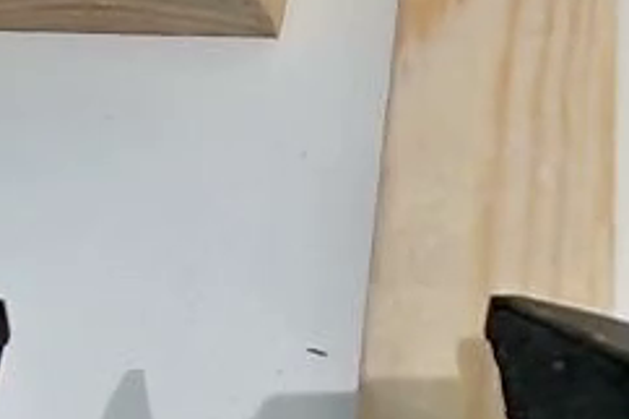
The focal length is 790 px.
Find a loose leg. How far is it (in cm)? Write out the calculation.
Position in the image: (492, 97)
Endpoints: (386, 140), (611, 162)
Apparent span = √((611 - 386)² + (162 - 140)²) = 226 px
True span ≈ 3.5 cm
Depth = focal length · true span / apparent span = 790 · 3.5 / 226 = 12.2 cm
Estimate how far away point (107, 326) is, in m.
0.16
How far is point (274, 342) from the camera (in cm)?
14.7
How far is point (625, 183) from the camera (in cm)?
14.1
